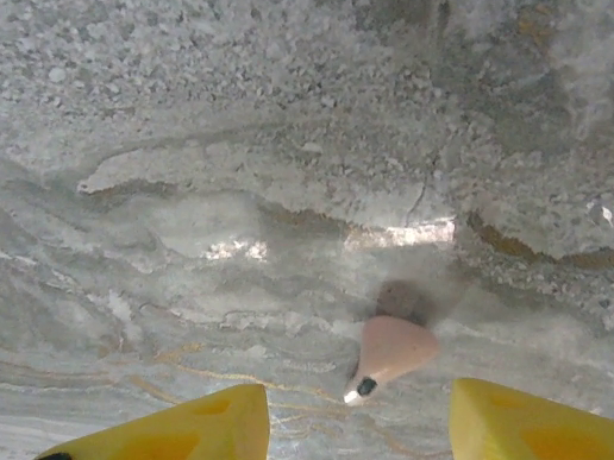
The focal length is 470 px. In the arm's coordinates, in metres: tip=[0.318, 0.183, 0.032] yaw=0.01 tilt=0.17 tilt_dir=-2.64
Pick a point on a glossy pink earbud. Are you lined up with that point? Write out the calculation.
Glossy pink earbud: pixel (398, 346)
Spot straight below the gripper: (367, 351)
Error right in the picture ≈ 0.007 m
Error up in the picture ≈ 0.002 m
Picture right, in the arm's axes = (cos(yaw), sin(yaw)) = (cos(0.01), sin(0.01)) = (1.000, 0.010)
Picture up, in the arm's axes = (-sin(yaw), cos(yaw)) = (-0.010, 1.000)
Move = error right × picture right + error up × picture up = 0.007 × (1.000, 0.010) + 0.002 × (-0.010, 1.000) = (0.007, 0.002) m
Target = tip + move = (0.318, 0.183) + (0.007, 0.002) = (0.325, 0.185) m
Length of the move = √(0.007² + 0.002²) = 0.007 m
Lined up (within 0.02 m)? 0.007 < 0.02, so yes
